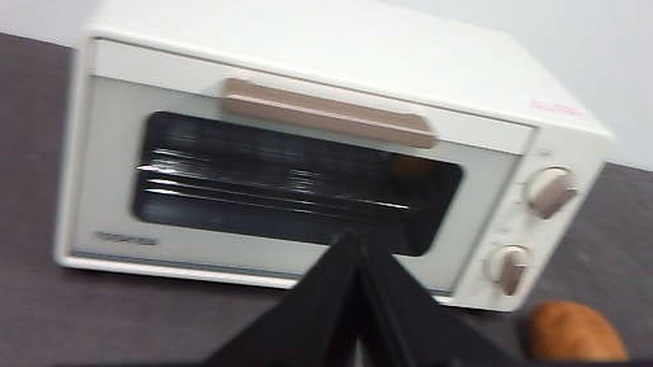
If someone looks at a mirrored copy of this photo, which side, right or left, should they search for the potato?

left

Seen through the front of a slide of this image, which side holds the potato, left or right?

right

